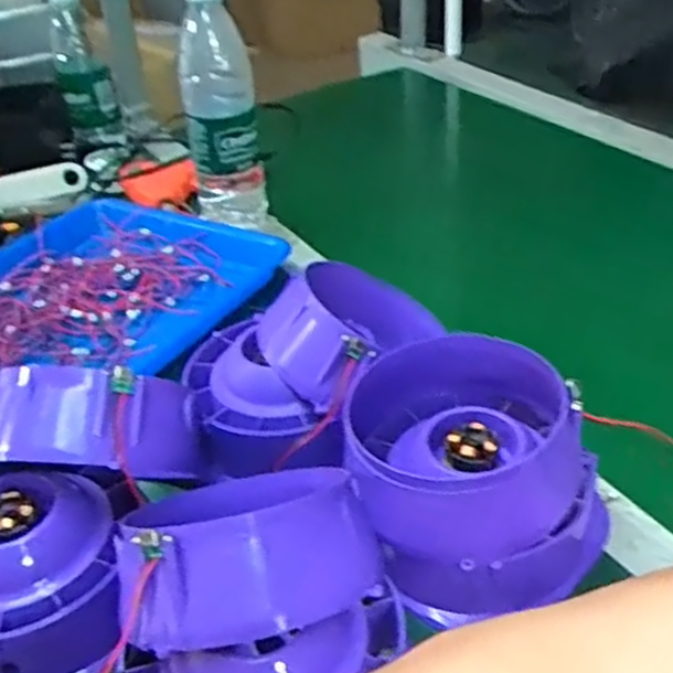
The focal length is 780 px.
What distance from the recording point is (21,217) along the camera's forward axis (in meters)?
0.84

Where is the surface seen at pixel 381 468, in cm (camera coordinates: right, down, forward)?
(2.3, 6.6, 39.1)

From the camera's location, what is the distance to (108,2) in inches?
35.96

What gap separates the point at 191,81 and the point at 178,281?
177mm

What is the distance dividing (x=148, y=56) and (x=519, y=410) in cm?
76.7

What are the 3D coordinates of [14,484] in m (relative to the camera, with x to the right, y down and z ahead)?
(-0.171, 0.079, 0.418)

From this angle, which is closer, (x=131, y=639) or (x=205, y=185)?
(x=131, y=639)

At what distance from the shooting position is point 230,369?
514 mm

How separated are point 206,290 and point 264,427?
253mm

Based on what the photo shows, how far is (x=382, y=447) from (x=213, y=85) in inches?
15.93

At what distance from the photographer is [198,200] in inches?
31.11

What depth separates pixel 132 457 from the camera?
1.311ft

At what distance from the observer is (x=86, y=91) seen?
3.022 feet

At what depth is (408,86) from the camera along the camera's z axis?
1.17 metres

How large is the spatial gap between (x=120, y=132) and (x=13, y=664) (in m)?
0.75

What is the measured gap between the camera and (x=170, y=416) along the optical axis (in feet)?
1.39

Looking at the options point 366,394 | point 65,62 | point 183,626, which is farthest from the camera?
point 65,62

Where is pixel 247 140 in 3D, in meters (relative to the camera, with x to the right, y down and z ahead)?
(-0.079, -0.175, 0.715)

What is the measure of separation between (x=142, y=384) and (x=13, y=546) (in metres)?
0.10

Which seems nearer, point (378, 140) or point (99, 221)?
point (99, 221)

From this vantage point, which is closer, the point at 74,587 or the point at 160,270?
the point at 74,587

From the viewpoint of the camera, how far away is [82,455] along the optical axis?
0.41m

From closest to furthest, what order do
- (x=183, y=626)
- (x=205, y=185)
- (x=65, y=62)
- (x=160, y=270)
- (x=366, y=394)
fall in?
1. (x=183, y=626)
2. (x=366, y=394)
3. (x=160, y=270)
4. (x=205, y=185)
5. (x=65, y=62)
